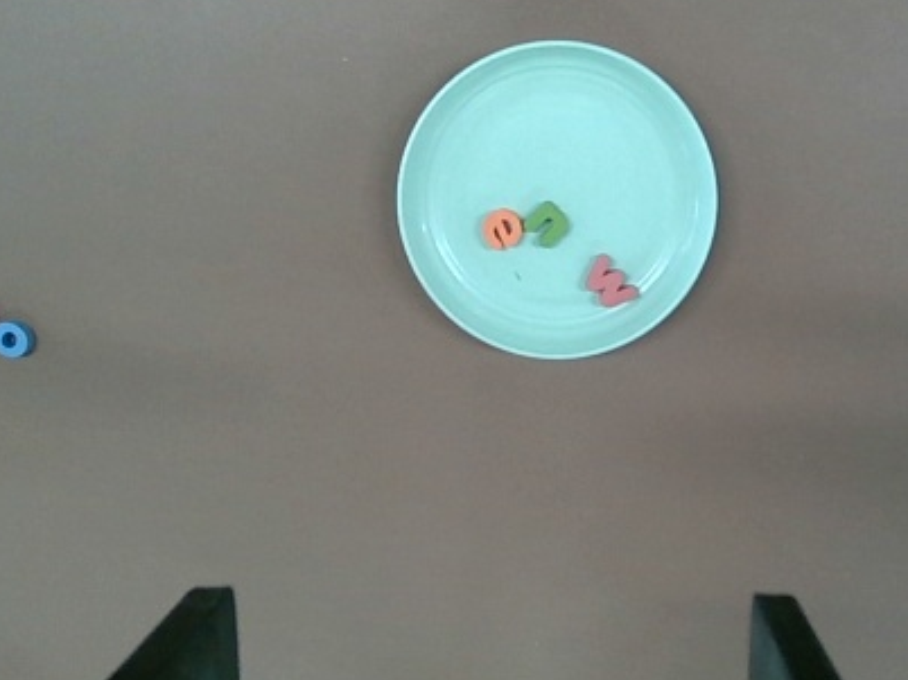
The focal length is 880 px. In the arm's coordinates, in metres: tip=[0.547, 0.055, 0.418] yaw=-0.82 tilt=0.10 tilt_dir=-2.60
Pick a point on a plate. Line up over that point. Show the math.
Plate: at (577, 127)
Spot straight below the gripper: (548, 253)
Offset right in the image ≈ 0.018 m
Offset up in the image ≈ 0.080 m
Image right, in the arm's axes = (cos(yaw), sin(yaw)) = (cos(-0.82), sin(-0.82)) = (0.682, -0.731)
Image up, in the arm's axes = (-sin(yaw), cos(yaw)) = (0.731, 0.682)
Move = offset right * image right + offset up * image up = 0.018 * (0.682, -0.731) + 0.080 * (0.731, 0.682) = (0.071, 0.041) m
Target = tip + move = (0.547, 0.055) + (0.071, 0.041) = (0.618, 0.096) m
Length of the move = sqrt(0.071^2 + 0.041^2) = 0.082 m
Lined up already (within 0.02 m)? 0.082 >= 0.02, so no
